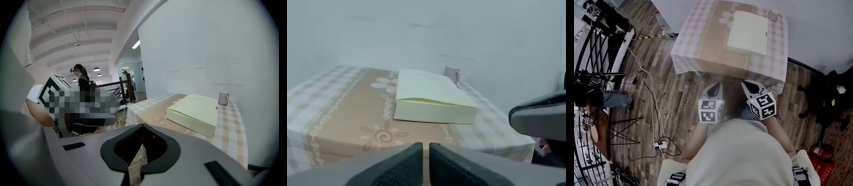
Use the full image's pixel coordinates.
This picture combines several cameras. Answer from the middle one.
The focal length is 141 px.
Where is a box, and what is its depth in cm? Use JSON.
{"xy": [433, 101], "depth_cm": 37.1}
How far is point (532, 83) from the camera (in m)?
0.985
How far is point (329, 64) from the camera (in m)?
0.784
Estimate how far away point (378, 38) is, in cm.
78.0
